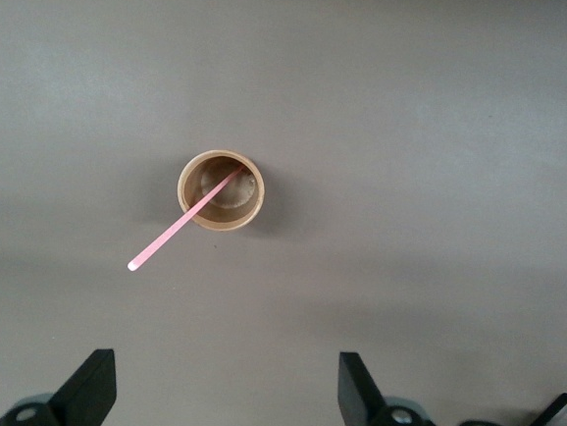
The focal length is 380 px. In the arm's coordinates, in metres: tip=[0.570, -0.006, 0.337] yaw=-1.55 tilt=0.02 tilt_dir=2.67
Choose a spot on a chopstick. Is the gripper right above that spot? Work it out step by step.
Chopstick: at (184, 220)
Spot straight below the gripper: (247, 232)
Error right in the picture ≈ -0.051 m
Error up in the picture ≈ 0.038 m
Picture right, in the arm's axes = (cos(yaw), sin(yaw)) = (cos(-1.55), sin(-1.55)) = (0.021, -1.000)
Picture up, in the arm's axes = (-sin(yaw), cos(yaw)) = (1.000, 0.021)
Move = error right × picture right + error up × picture up = -0.051 × (0.021, -1.000) + 0.038 × (1.000, 0.021) = (0.037, 0.052) m
Goal = tip + move = (0.570, -0.006) + (0.037, 0.052) = (0.607, 0.046) m
Distance to move = √(0.037² + 0.052²) = 0.064 m
Lined up (within 0.02 m)? 0.064 ≥ 0.02, so no
